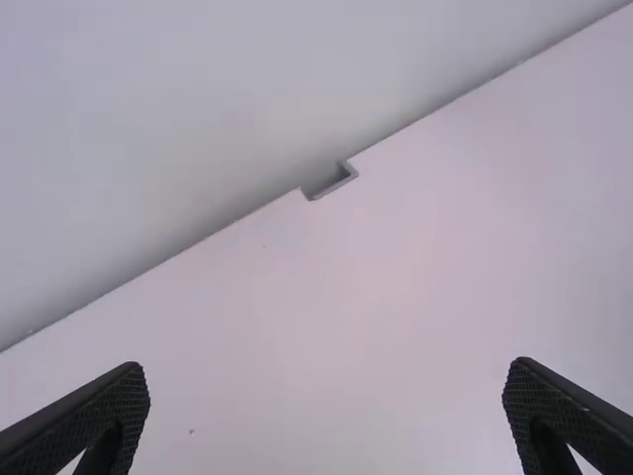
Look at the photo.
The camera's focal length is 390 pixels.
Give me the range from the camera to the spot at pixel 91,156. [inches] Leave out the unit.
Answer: 13.1
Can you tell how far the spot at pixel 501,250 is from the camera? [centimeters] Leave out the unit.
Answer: 35.5
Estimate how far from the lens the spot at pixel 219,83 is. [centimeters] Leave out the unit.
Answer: 34.5
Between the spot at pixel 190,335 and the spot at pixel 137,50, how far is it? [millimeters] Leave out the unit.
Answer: 247
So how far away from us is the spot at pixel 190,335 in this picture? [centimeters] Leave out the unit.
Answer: 36.4
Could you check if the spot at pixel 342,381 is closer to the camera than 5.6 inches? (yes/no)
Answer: No
